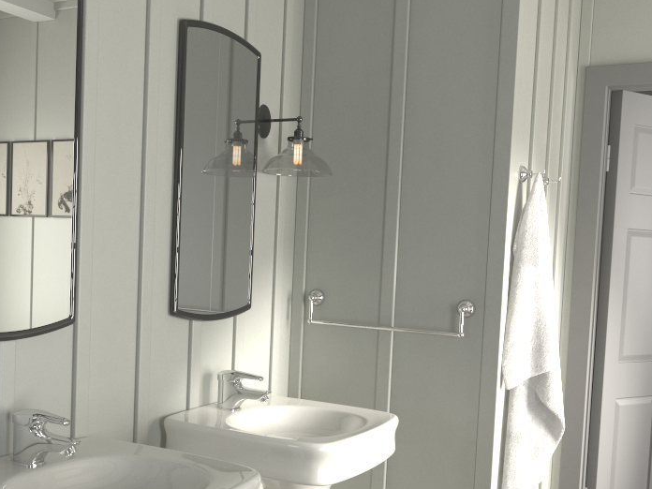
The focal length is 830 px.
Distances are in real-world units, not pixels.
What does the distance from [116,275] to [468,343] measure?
119cm

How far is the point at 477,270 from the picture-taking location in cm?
271

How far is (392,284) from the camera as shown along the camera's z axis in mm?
2822

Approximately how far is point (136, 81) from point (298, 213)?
0.95m

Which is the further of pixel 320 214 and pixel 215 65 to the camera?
pixel 320 214

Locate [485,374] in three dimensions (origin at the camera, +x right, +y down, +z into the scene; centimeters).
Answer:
(51, 42, 268)

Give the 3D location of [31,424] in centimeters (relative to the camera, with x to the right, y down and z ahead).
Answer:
(-64, 39, 174)

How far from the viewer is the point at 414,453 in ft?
9.13

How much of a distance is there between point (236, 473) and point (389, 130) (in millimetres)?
1459

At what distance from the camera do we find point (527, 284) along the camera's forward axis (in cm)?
272

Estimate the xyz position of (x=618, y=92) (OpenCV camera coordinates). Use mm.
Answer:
(1211, -626, 3562)

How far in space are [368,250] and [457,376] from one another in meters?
0.52

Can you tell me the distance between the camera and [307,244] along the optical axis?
299cm

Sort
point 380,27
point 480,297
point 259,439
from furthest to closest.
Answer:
1. point 380,27
2. point 480,297
3. point 259,439

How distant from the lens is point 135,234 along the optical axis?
7.22 ft

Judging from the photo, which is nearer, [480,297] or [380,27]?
[480,297]

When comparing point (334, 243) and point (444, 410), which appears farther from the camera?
point (334, 243)

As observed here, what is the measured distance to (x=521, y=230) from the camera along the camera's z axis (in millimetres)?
2755

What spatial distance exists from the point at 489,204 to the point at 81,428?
144 centimetres

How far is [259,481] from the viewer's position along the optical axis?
1.76 metres

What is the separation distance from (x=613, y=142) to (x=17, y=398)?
8.81 feet

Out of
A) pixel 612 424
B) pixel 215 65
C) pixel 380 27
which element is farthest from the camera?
pixel 612 424

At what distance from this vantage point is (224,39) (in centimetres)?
252
